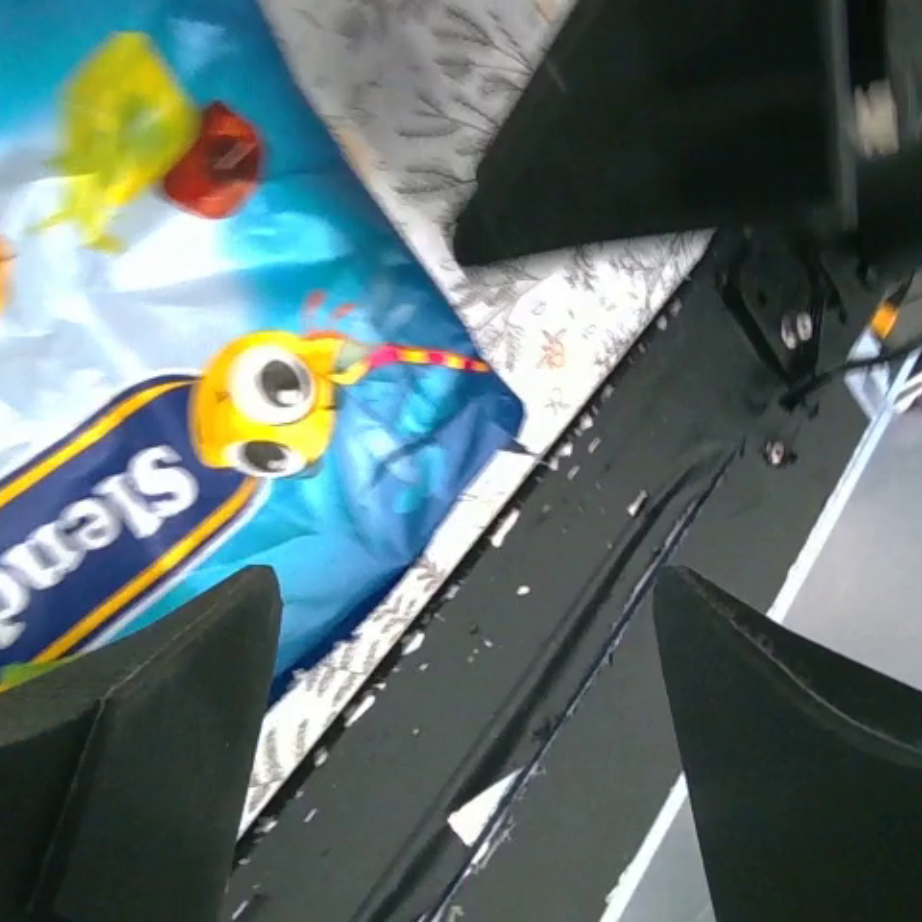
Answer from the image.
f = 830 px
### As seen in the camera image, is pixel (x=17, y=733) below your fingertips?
Yes.

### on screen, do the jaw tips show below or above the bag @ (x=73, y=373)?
In the image, the jaw tips are below the bag @ (x=73, y=373).

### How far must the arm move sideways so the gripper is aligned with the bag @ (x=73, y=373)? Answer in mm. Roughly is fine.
Probably 82 mm to the left.

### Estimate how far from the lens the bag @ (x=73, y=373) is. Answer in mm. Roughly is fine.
That's 169 mm.

